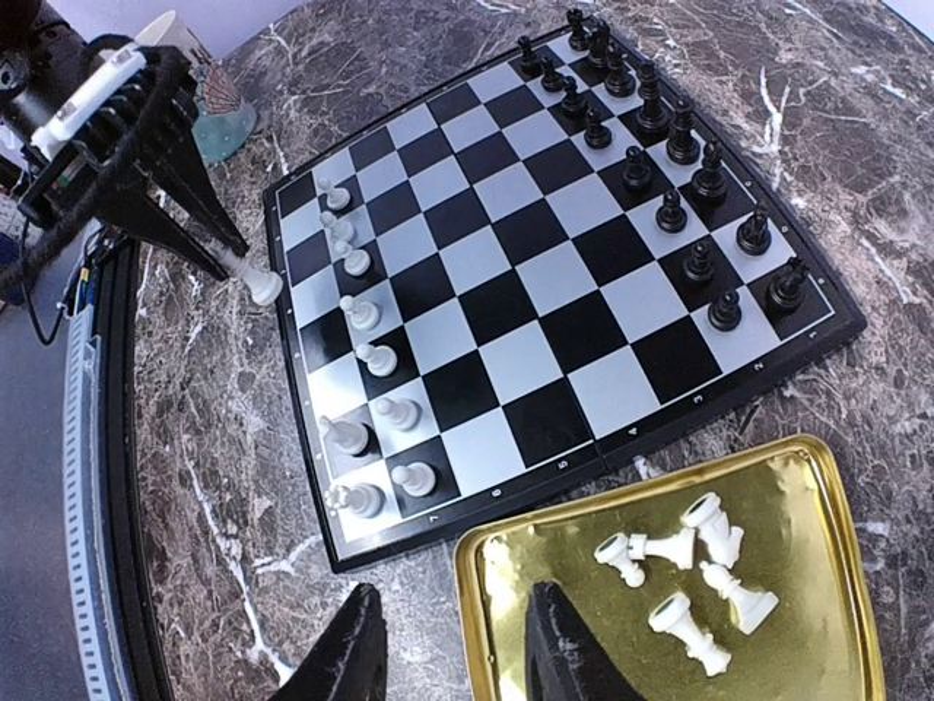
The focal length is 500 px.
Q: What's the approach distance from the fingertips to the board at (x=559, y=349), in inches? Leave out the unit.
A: 5.6
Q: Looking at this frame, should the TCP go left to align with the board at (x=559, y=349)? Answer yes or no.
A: no
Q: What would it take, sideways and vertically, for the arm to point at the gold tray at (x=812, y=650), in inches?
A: right: 6.0, down: 3.7
